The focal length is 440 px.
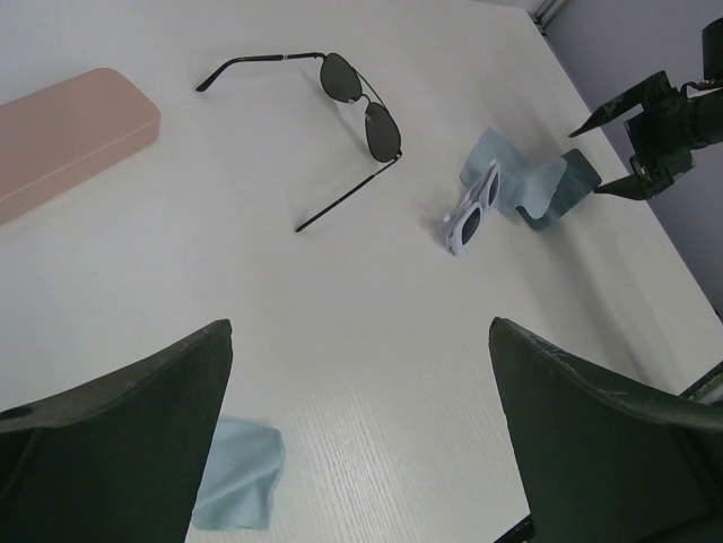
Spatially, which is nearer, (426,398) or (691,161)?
(426,398)

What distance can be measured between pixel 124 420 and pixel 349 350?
0.318 m

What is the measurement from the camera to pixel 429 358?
430 millimetres

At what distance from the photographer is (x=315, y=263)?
0.418 metres

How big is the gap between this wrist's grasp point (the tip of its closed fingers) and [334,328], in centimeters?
25.2

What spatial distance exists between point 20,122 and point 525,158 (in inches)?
22.80

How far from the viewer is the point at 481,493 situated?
0.398m

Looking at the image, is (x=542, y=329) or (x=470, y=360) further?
(x=542, y=329)

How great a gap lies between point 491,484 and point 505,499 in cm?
1.9

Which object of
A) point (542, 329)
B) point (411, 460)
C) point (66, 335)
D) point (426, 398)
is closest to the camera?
point (66, 335)

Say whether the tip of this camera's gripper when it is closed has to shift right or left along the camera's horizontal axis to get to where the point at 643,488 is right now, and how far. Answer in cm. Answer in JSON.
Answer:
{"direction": "right", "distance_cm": 4.5}

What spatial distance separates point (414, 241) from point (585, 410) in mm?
400

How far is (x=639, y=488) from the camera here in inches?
2.70

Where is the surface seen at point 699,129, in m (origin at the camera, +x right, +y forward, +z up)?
(0.372, 0.487, 0.162)

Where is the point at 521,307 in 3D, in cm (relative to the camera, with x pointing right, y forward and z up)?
(18.1, 51.2, -3.7)

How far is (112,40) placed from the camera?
1.363 ft

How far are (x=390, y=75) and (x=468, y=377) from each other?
0.394m

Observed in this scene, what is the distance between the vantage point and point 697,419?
0.214ft

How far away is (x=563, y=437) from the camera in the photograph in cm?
9.5

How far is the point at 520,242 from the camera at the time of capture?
0.556 m

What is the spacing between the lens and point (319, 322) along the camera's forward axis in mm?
394

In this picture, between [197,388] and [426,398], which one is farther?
[426,398]

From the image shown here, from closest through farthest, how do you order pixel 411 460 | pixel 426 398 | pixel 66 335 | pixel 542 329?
pixel 66 335, pixel 411 460, pixel 426 398, pixel 542 329

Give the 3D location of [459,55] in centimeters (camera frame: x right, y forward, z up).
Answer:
(14.2, 66.6, 33.3)

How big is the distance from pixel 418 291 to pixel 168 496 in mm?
371

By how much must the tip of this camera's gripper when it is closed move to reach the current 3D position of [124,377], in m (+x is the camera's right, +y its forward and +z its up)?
(-0.050, -0.056, -0.004)

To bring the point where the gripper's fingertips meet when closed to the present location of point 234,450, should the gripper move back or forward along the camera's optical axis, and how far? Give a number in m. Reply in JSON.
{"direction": "forward", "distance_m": 0.167}
